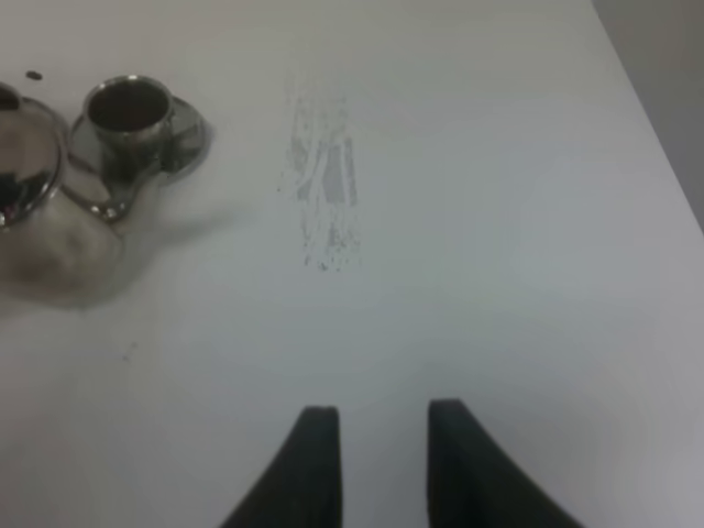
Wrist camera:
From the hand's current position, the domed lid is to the left.
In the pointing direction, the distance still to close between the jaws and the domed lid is 22.9 centimetres.
